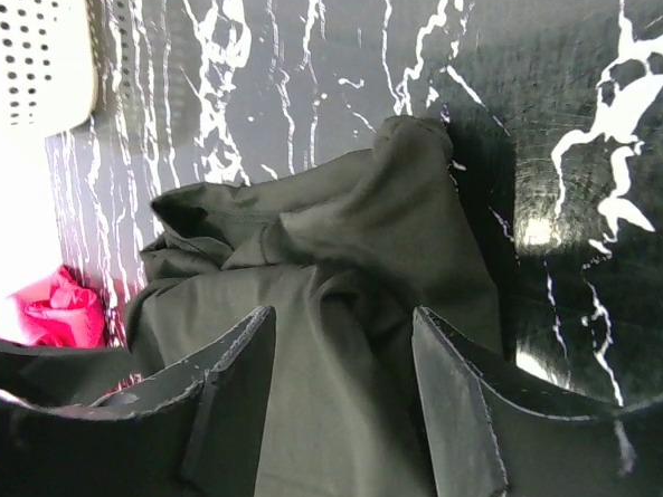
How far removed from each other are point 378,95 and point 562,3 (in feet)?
0.23

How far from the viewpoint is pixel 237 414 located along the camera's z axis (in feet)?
0.32

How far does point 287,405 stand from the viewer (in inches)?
7.47

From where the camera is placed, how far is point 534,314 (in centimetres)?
13.4

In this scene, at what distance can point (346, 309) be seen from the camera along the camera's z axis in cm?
16.1

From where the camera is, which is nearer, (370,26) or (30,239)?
(370,26)

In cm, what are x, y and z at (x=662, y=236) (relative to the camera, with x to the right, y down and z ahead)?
(8.3, -0.3, 10.7)

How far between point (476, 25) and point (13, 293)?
2.384ft

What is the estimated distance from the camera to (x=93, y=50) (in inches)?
15.81

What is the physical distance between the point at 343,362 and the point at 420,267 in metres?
0.04

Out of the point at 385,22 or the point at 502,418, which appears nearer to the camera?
the point at 502,418

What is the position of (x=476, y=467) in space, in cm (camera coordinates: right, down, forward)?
(2.5, 3.7, 7.3)

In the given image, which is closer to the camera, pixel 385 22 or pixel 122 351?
pixel 385 22

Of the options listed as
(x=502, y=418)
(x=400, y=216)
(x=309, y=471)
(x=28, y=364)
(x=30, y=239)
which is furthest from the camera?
(x=30, y=239)

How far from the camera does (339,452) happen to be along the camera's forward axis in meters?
0.17

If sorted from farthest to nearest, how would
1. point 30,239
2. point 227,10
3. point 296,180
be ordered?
point 30,239
point 227,10
point 296,180

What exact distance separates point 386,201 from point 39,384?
0.28 m

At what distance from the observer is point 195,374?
88 mm

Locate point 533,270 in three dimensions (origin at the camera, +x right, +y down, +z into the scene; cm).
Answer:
(6.3, 0.7, 13.3)

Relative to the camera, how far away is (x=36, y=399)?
0.29 meters

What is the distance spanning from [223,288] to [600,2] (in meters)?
0.18

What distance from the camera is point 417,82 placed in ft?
0.51

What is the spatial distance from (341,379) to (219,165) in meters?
0.16
